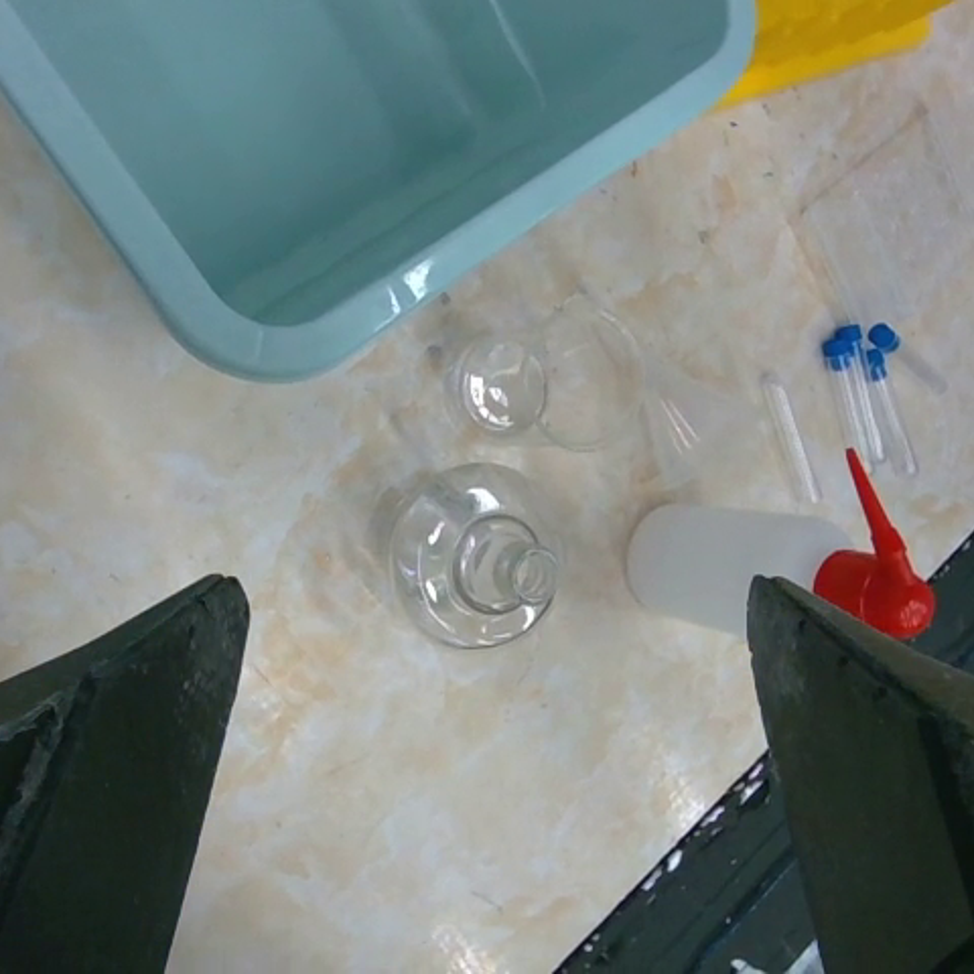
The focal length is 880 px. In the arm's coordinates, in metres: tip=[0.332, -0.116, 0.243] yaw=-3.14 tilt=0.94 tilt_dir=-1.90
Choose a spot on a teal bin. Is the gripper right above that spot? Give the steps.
Teal bin: at (315, 151)
Going straight down, the gripper lands at: (267, 532)
Error right in the image ≈ 0.017 m
Error up in the image ≈ 0.158 m
Image right, in the arm's axes = (cos(yaw), sin(yaw)) = (cos(-3.14), sin(-3.14)) = (-1.000, -0.002)
Image up, in the arm's axes = (-sin(yaw), cos(yaw)) = (0.002, -1.000)
Move = error right * image right + error up * image up = 0.017 * (-1.000, -0.002) + 0.158 * (0.002, -1.000) = (-0.017, -0.158) m
Target = tip + move = (0.332, -0.116) + (-0.017, -0.158) = (0.315, -0.274) m
Length of the move = sqrt((-0.017)^2 + (-0.158)^2) = 0.159 m
Lined up (within 0.02 m)? 0.159 >= 0.02, so no
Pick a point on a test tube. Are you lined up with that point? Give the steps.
Test tube: at (881, 333)
Going straight down, the gripper lands at: (267, 532)
Error right in the image ≈ 0.339 m
Error up in the image ≈ 0.105 m
Image right, in the arm's axes = (cos(yaw), sin(yaw)) = (cos(-3.14), sin(-3.14)) = (-1.000, -0.002)
Image up, in the arm's axes = (-sin(yaw), cos(yaw)) = (0.002, -1.000)
Move = error right * image right + error up * image up = 0.339 * (-1.000, -0.002) + 0.105 * (0.002, -1.000) = (-0.339, -0.106) m
Target = tip + move = (0.332, -0.116) + (-0.339, -0.106) = (-0.007, -0.222) m
Length of the move = sqrt((-0.339)^2 + (-0.106)^2) = 0.355 m
Lined up (within 0.02 m)? 0.355 >= 0.02, so no
